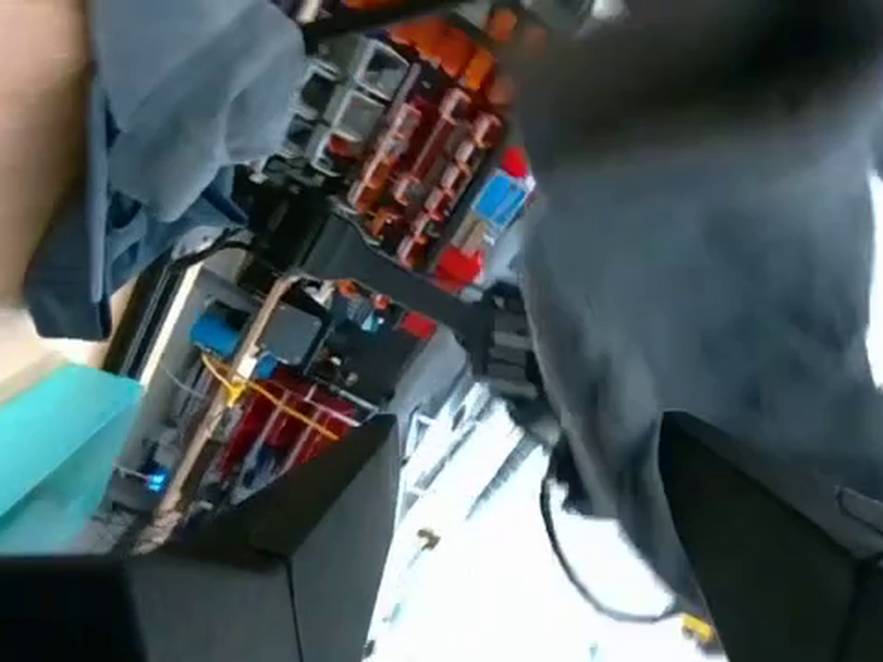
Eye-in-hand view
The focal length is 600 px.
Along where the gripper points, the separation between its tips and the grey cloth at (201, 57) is 0.30 metres.
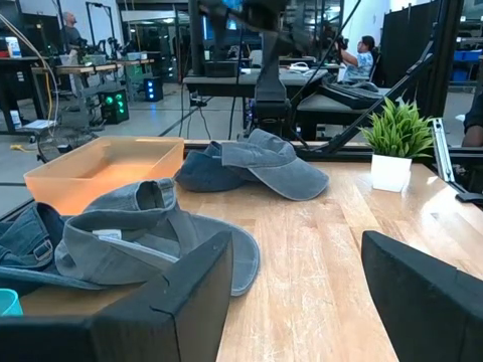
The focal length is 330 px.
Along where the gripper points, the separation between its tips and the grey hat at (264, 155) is 0.44 metres.
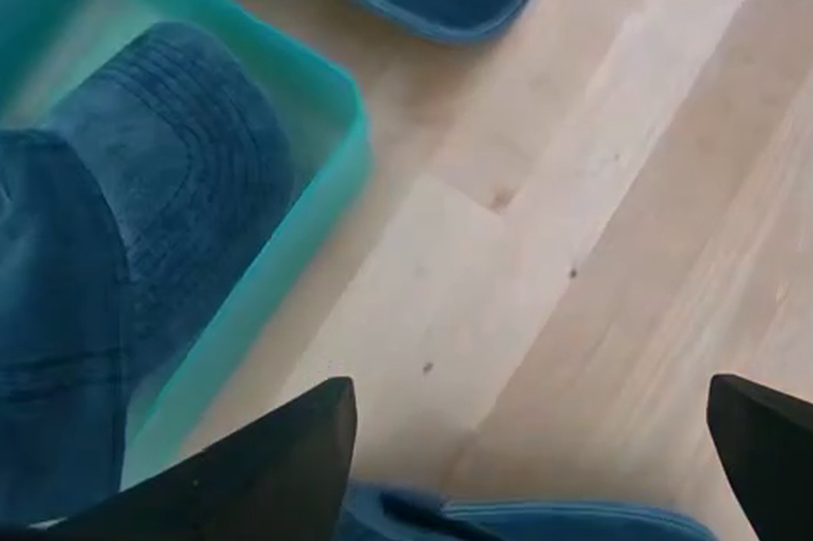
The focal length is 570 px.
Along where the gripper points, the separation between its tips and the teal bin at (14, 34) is 0.20 metres.
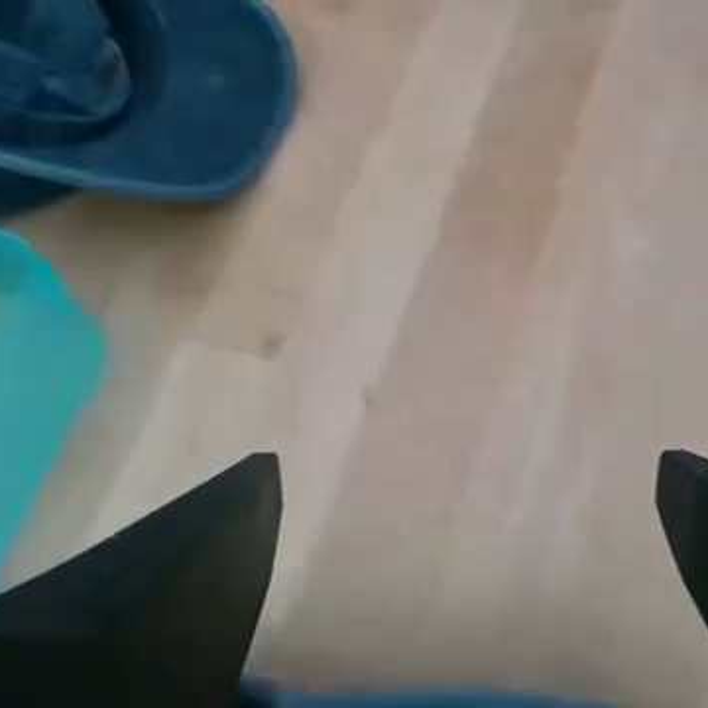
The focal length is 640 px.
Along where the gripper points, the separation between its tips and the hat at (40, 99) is 0.27 metres.
